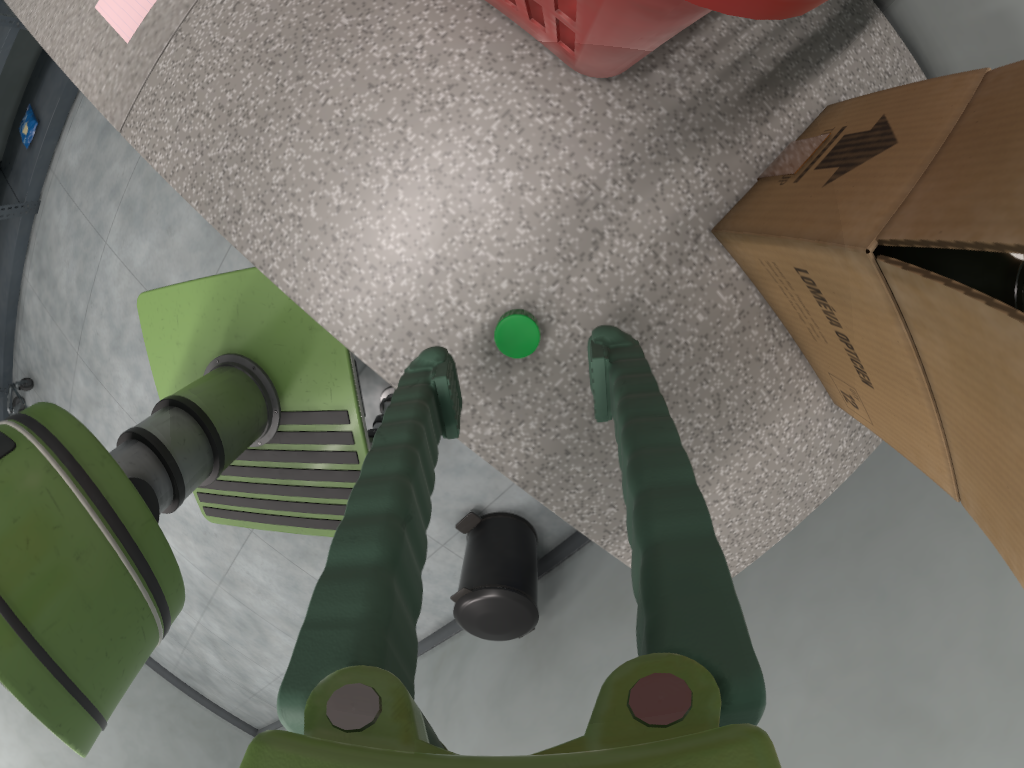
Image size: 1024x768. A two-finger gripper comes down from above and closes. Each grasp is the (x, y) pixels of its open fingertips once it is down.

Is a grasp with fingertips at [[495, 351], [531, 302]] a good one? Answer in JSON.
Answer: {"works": true}

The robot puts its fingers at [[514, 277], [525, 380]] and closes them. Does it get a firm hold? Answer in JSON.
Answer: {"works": true}

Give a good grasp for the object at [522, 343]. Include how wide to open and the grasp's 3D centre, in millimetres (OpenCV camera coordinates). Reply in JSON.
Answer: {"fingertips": [[483, 327], [553, 333]], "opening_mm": 51, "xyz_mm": [5, -39, 315]}

